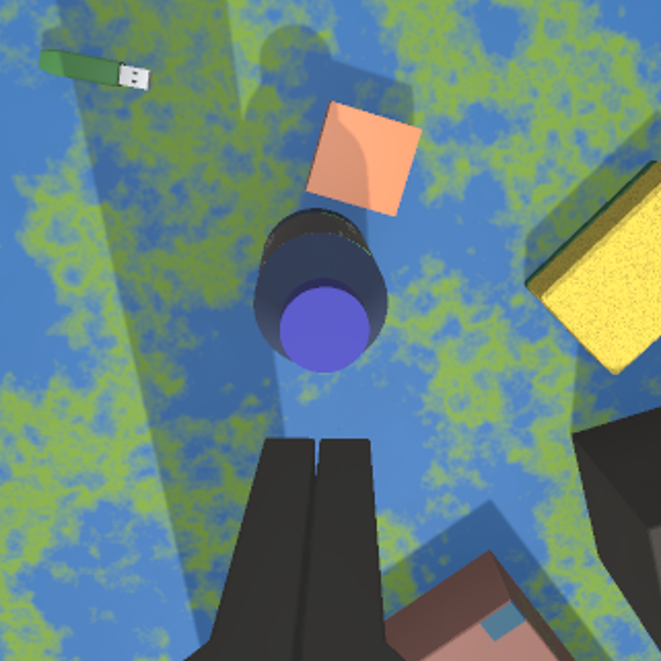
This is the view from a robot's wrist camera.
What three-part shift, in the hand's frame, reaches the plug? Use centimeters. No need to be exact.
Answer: 10 cm to the left, 4 cm up, 22 cm forward
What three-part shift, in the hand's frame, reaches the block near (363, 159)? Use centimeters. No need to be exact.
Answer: 1 cm to the right, 0 cm up, 21 cm forward
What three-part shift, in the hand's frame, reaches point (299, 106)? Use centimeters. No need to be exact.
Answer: 2 cm to the left, 2 cm up, 23 cm forward
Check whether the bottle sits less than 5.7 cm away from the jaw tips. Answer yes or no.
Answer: no
